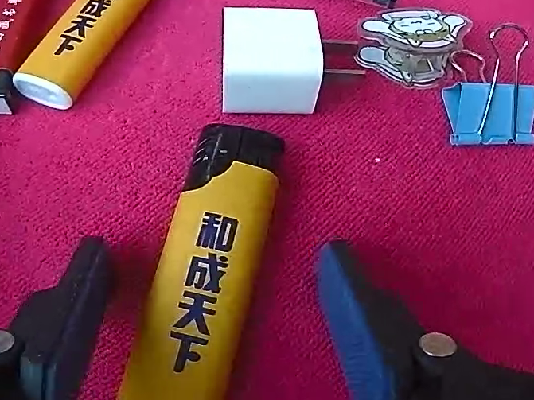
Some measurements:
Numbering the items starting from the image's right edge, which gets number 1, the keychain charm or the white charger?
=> the keychain charm
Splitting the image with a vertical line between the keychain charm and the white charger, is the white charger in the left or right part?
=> left
